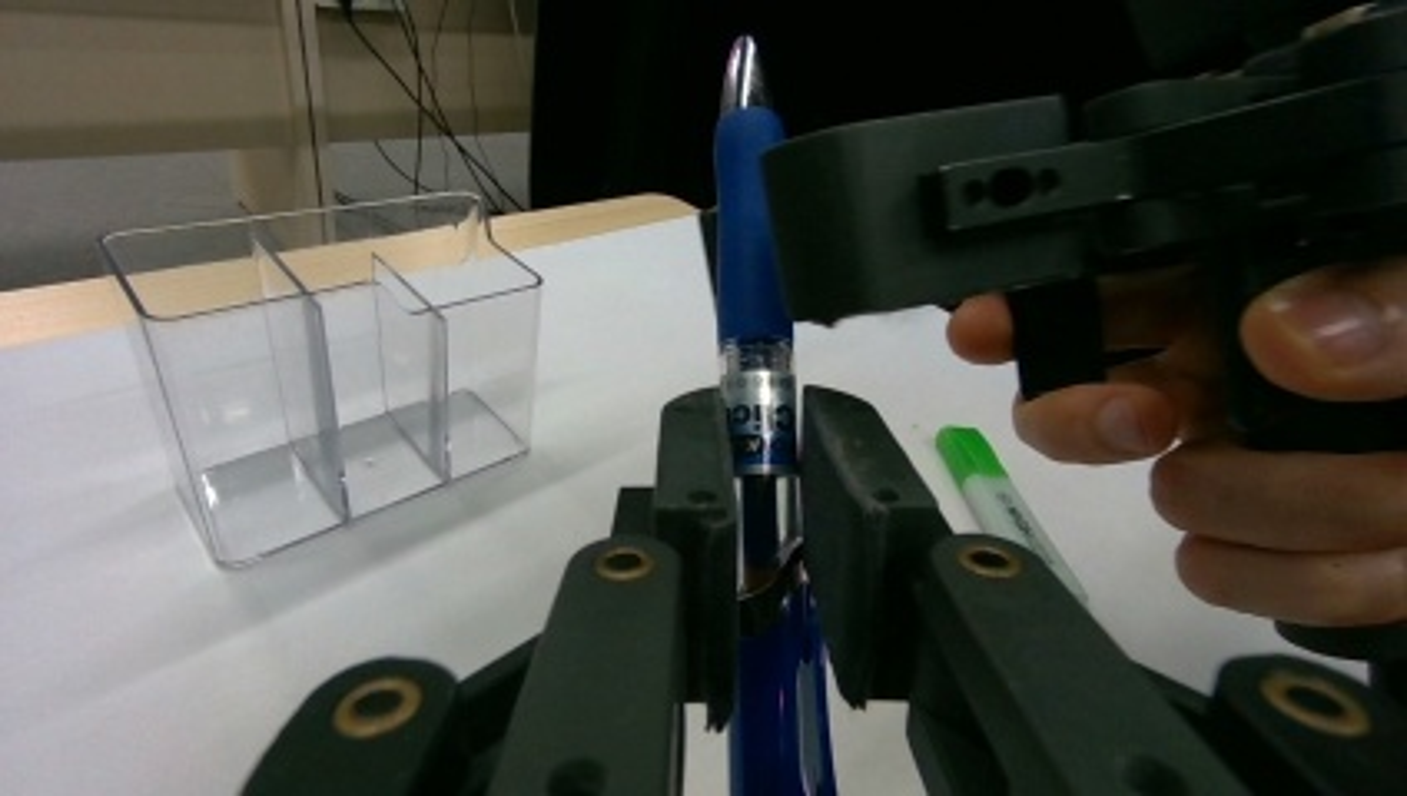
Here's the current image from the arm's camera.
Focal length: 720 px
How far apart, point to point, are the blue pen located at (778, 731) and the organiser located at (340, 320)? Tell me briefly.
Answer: About 19.9 cm.
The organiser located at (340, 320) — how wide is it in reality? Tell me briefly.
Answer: Around 12.5 cm across.
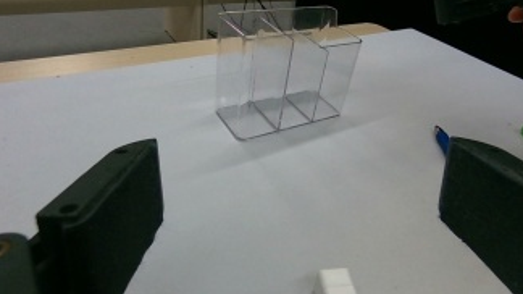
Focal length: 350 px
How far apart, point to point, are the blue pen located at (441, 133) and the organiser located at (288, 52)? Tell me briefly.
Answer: About 19.1 cm.
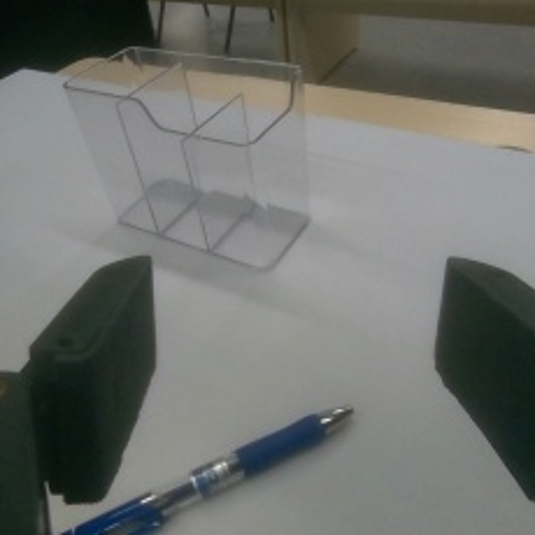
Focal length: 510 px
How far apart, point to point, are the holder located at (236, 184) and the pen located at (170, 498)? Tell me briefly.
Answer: About 15.0 cm.
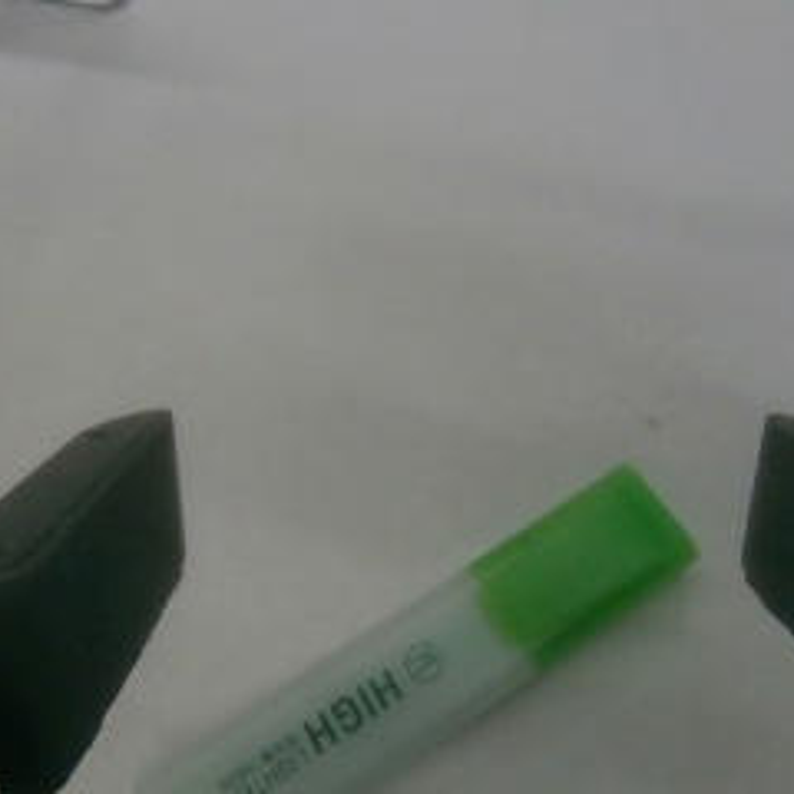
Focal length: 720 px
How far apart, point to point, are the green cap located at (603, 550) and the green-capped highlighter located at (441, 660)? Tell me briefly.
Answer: About 3.7 cm.
